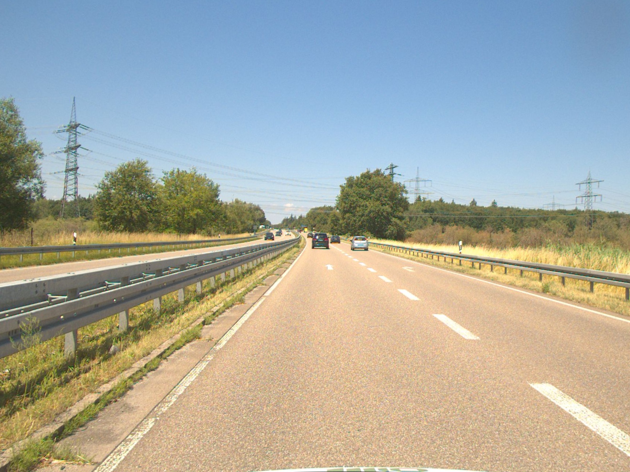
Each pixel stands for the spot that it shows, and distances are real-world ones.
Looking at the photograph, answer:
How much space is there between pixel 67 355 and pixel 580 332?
25.8ft

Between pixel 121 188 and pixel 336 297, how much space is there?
66004mm

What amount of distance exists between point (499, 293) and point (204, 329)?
10.2m

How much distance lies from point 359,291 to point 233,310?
218 inches

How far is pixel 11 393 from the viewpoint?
18.8ft

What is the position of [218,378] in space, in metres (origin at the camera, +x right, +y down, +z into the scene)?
(-1.02, 1.45, 6.85)

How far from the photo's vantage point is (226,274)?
19606 mm

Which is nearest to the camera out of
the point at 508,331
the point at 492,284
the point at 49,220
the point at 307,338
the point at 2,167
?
the point at 307,338

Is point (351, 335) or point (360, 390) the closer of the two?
point (360, 390)

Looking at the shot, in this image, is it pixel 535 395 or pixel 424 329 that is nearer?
pixel 535 395

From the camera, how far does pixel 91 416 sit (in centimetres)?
522

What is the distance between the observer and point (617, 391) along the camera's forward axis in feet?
20.8

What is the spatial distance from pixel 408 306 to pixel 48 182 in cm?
4129

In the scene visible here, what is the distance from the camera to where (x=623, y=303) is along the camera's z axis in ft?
47.1

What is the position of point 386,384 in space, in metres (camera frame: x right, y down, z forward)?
(0.74, 1.47, 6.59)

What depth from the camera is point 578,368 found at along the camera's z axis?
7444 mm

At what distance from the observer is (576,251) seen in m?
26.3

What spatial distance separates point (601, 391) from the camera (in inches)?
251

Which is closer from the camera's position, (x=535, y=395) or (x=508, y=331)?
(x=535, y=395)

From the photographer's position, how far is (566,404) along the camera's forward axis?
228 inches

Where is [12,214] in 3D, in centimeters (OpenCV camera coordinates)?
(-2212, -154, 4766)

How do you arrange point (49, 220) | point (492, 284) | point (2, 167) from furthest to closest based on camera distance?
point (49, 220), point (2, 167), point (492, 284)

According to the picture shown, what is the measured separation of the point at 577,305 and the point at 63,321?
12091 mm
